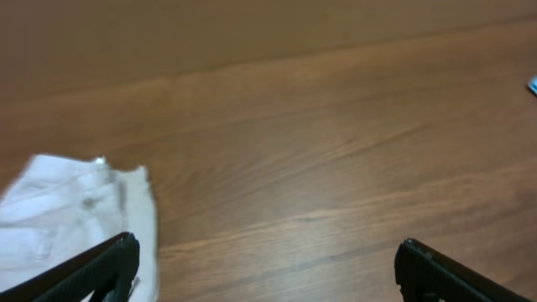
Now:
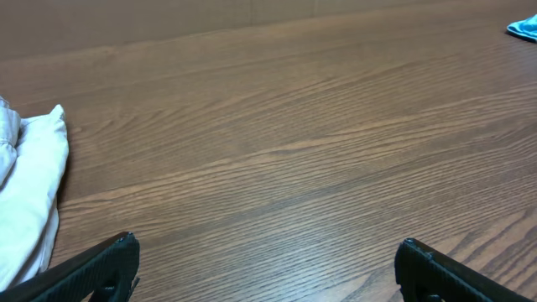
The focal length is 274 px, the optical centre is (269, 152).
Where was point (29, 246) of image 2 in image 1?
[149, 288]
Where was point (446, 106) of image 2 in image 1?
[440, 183]
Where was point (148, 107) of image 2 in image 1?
[203, 162]
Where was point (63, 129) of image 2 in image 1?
[148, 189]
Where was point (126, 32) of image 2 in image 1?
[177, 65]
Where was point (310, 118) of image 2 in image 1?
[328, 187]
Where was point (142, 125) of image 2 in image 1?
[201, 181]
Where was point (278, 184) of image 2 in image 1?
[299, 249]
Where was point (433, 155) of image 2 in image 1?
[415, 235]
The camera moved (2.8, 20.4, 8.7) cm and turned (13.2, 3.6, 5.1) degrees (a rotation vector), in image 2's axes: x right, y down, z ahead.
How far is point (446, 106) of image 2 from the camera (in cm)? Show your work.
Match in image 1: (440, 183)
Lens distortion: small
Corrected for the turn = (440, 183) rotated by (-13.2, -3.6, -5.1) degrees = (429, 232)
Parallax in y = 232 - 106 = 126 px
Pixels from centre = 232 - 152 = 80 px
Depth = (focal length · move down - pixels from centre · move ahead) / parallax = (274 · 20.4 - 80 · 8.7) / 126 = (5589.6 - 696) / 126 = 4893.6 / 126 = 38.8 cm
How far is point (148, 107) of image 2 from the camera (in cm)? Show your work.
Match in image 1: (203, 162)
Lens distortion: small
Corrected for the turn = (203, 162) rotated by (-13.2, -3.6, -5.1) degrees = (186, 235)
Parallax in y = 235 - 107 = 128 px
Pixels from centre = 235 - 152 = 83 px
Depth = (focal length · move down - pixels from centre · move ahead) / parallax = (274 · 20.4 - 83 · 8.7) / 128 = (5589.6 - 722.1) / 128 = 4867.5 / 128 = 38.0 cm
